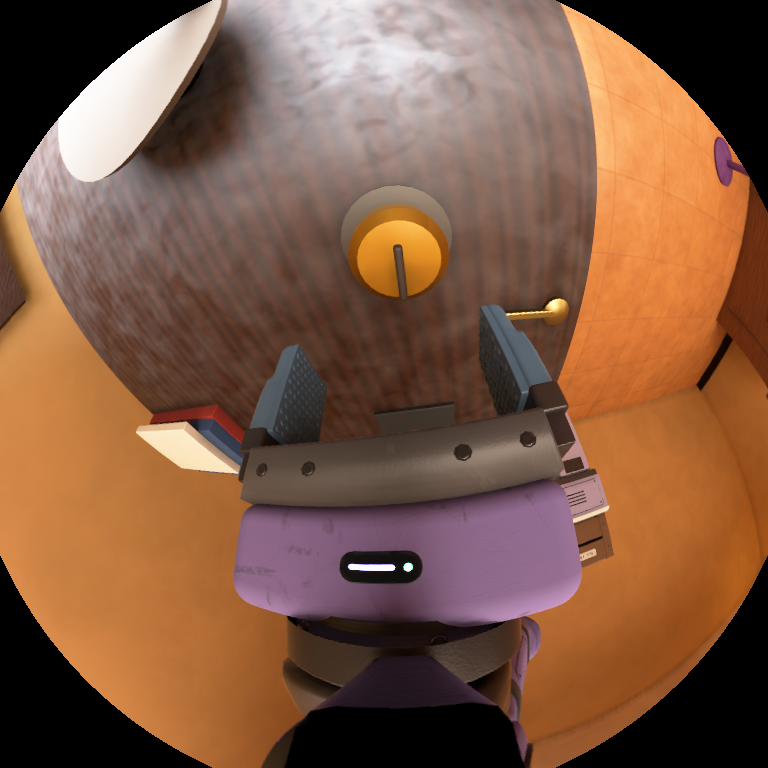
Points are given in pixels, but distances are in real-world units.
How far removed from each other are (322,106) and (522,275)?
0.241m

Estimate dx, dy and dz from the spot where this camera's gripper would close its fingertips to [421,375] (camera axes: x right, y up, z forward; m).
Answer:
(0.043, -0.006, 0.193)

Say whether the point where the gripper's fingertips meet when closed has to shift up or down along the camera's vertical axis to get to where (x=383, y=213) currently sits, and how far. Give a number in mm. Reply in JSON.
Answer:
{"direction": "up", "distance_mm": 87}

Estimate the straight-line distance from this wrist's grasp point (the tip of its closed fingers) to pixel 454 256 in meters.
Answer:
0.141

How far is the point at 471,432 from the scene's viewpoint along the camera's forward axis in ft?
0.207

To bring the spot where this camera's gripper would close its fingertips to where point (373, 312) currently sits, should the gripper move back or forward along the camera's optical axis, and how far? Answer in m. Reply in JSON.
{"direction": "forward", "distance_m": 0.126}

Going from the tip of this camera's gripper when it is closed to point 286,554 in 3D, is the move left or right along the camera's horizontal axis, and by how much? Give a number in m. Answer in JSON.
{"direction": "left", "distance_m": 0.030}

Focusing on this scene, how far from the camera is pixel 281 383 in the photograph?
0.352ft

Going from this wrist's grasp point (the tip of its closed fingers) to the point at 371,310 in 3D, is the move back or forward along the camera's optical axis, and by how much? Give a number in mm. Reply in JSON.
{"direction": "forward", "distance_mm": 124}

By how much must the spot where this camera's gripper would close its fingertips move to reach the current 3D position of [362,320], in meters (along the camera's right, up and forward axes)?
(-0.028, 0.051, 0.133)

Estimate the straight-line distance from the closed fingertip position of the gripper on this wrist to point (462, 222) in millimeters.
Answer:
149

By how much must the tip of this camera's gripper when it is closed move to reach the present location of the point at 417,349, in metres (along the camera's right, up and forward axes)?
(0.034, 0.023, 0.162)

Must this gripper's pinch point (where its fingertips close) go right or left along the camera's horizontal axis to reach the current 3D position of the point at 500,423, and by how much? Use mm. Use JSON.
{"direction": "right", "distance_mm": 26}

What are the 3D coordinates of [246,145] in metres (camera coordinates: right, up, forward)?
(-0.116, 0.201, 0.122)

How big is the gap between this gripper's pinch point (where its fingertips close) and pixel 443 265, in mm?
74

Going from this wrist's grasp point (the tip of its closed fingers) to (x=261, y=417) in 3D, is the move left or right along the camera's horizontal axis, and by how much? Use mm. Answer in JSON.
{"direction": "left", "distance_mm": 55}

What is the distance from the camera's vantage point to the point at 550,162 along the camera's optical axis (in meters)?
0.125

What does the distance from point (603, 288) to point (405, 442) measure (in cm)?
152.4

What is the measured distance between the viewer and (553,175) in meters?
0.133

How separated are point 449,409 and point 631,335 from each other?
1.766 metres
